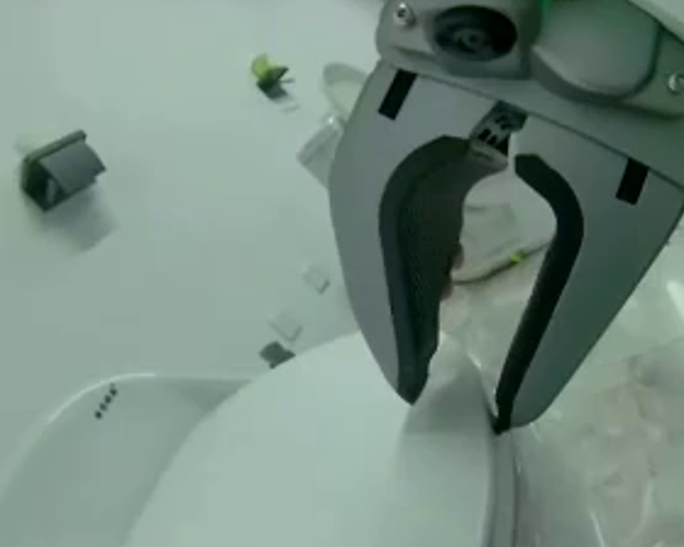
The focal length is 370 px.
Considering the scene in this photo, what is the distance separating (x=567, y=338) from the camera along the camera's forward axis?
0.304 ft

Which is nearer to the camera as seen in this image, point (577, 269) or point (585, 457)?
point (577, 269)

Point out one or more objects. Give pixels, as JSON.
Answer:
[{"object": "lid", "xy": [294, 514]}]

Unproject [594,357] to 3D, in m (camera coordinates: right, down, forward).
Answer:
(0.487, 0.138, 0.600)

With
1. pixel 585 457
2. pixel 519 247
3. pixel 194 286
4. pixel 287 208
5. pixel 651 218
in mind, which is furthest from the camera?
pixel 287 208

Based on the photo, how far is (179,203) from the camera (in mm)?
1144

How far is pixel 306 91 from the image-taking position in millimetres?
2055

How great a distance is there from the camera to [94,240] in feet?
2.993

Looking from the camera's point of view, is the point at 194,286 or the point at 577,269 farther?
the point at 194,286

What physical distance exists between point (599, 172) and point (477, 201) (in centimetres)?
119.2

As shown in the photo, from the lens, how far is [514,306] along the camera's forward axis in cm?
95.4

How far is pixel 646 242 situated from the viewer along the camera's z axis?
0.253 ft

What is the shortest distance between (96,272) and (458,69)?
0.998 meters

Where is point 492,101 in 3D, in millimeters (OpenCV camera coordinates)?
(36, -46, 93)

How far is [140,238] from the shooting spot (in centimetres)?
100.1

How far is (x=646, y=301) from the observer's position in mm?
608

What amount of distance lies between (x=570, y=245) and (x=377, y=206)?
0.057 meters

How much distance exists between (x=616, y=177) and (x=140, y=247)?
3.555 feet
